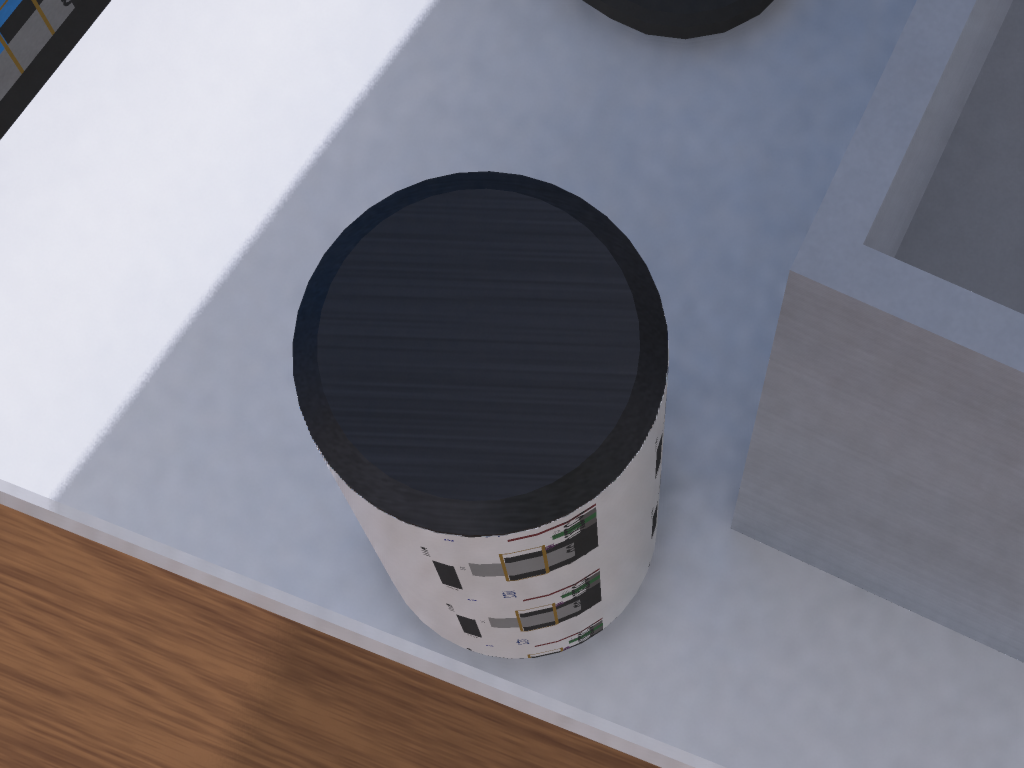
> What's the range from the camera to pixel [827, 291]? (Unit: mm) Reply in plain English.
In camera coordinates, pixel [827, 291] has a depth of 297 millimetres.
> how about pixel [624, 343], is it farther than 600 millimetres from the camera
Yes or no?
no
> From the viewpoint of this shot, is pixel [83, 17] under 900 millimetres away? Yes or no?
yes
